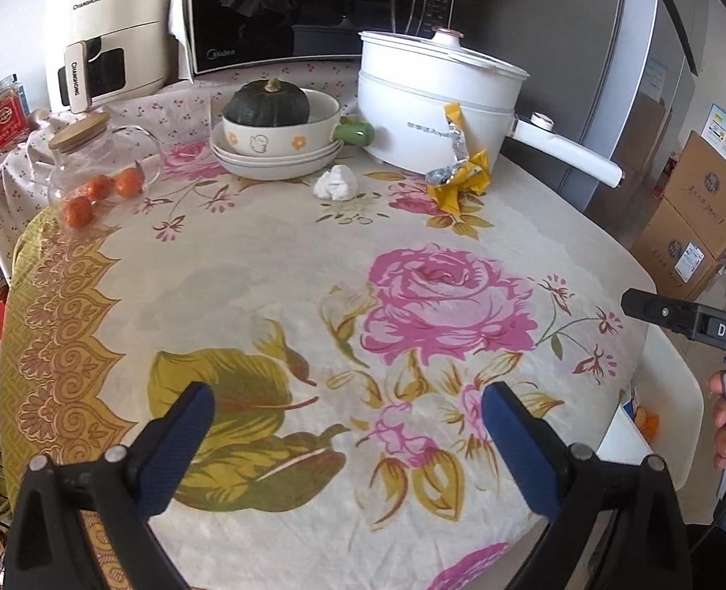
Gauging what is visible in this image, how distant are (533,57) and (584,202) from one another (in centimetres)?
31.7

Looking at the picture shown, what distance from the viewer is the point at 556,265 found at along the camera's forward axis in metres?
0.32

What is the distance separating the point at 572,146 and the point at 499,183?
0.439ft

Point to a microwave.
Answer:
[299, 17]

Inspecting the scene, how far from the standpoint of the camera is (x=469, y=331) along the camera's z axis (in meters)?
0.24

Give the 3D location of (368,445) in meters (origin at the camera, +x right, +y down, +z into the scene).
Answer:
(0.004, 0.094, 0.182)

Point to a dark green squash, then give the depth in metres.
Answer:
(267, 105), 0.294 metres

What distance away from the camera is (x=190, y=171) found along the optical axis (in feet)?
1.19

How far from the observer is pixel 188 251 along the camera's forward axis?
0.27m

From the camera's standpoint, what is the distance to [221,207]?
31.6cm

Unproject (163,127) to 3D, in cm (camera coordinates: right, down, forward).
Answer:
(-30.4, -26.2, 37.0)

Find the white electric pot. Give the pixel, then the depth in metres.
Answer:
(432, 99), 0.300 metres

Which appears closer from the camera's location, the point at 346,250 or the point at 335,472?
the point at 335,472

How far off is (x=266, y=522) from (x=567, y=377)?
0.25 meters

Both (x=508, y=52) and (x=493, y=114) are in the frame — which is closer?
(x=493, y=114)

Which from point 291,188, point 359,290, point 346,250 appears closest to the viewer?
point 359,290

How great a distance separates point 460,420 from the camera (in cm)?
19.8

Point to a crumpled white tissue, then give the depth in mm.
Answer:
(336, 182), 305 mm

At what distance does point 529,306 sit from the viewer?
0.887 ft

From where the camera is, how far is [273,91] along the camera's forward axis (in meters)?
0.30

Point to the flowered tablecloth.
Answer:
(268,301)

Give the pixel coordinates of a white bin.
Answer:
[666,414]

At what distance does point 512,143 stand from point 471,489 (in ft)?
2.27
